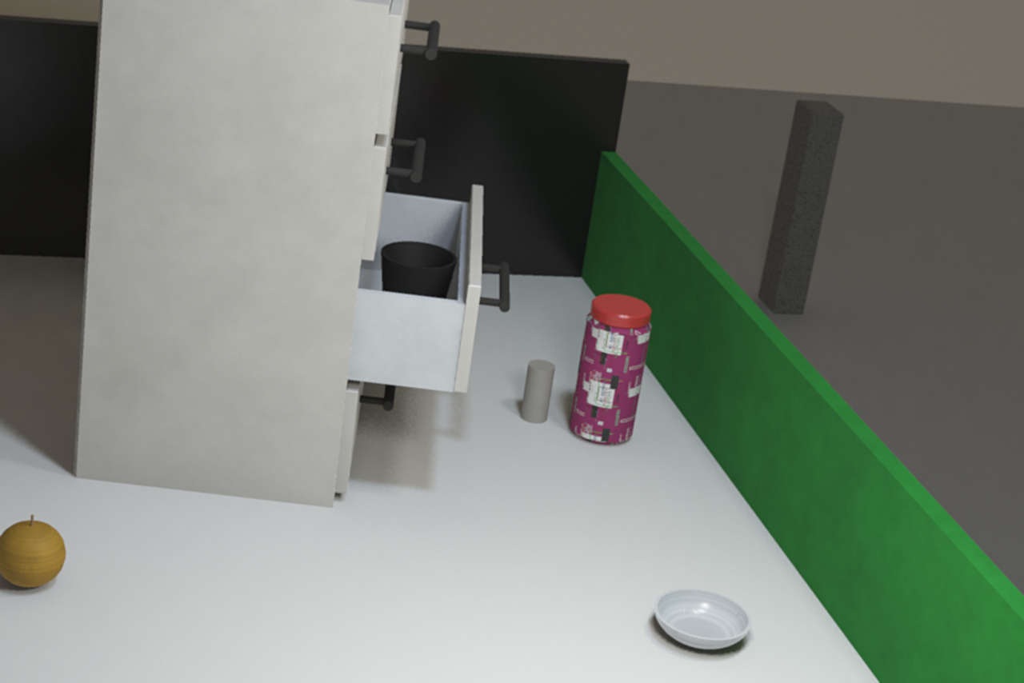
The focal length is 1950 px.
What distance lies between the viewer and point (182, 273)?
5.952 feet

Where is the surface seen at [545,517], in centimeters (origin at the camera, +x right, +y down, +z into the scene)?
(3.3, 17.6, 195.2)

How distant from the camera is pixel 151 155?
1.770 meters

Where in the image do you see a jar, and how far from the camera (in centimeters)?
(610, 369), 208.9 centimeters

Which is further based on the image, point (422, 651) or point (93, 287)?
point (93, 287)

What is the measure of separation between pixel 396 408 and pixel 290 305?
34.5 centimetres

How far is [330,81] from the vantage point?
1.745m

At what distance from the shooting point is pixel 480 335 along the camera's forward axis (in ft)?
7.784

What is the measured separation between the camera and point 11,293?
7.535 feet

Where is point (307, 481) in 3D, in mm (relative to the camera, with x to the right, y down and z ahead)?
(-199, 136, 1897)

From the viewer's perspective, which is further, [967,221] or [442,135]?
[967,221]

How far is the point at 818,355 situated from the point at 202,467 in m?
2.867

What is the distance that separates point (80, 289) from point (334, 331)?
61.0cm

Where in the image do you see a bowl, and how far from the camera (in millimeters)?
(702, 618), 1797 millimeters

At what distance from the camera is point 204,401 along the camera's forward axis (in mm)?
1864

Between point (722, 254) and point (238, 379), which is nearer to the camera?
point (238, 379)

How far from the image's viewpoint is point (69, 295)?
231.3 centimetres

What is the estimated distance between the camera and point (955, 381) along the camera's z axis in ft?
14.872

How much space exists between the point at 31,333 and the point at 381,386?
39.9 centimetres
